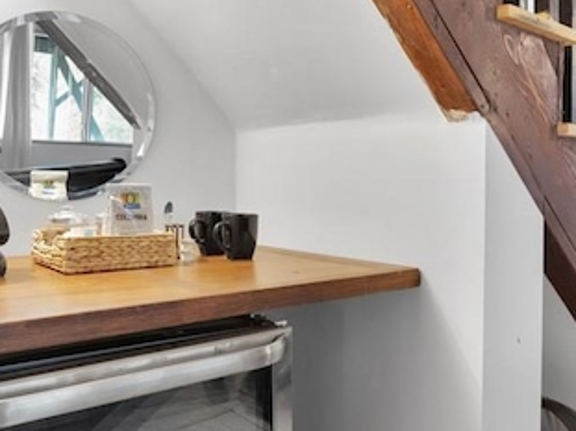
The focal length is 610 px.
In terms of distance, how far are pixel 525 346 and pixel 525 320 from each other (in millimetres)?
55

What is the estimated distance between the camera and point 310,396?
1611 millimetres

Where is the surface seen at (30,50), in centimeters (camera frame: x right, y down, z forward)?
(-63, -41, 150)

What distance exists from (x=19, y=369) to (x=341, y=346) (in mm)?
779

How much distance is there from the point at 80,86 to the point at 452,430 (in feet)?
3.94

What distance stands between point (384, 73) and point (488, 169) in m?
0.28

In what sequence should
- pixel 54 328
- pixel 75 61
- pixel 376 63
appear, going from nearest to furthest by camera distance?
1. pixel 54 328
2. pixel 376 63
3. pixel 75 61

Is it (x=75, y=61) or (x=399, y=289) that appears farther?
(x=75, y=61)

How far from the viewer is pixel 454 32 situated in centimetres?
107

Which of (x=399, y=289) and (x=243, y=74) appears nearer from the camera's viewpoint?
(x=399, y=289)

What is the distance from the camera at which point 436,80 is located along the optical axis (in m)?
1.12

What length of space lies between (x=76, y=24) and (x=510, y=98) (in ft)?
3.55

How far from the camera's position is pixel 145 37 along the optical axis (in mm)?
1673

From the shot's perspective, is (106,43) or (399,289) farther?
(106,43)

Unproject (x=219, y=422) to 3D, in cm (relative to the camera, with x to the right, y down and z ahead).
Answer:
(-12, 36, 111)

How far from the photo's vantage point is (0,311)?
2.87 feet

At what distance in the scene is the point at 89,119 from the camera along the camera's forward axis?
160 centimetres

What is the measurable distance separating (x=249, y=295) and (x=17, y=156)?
806 mm

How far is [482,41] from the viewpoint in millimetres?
1126

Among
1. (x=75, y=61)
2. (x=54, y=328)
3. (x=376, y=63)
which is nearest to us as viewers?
(x=54, y=328)

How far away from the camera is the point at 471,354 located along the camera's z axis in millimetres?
1187

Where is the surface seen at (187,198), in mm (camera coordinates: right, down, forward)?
(-284, -51, 1763)

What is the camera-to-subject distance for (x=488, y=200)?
1.13 meters
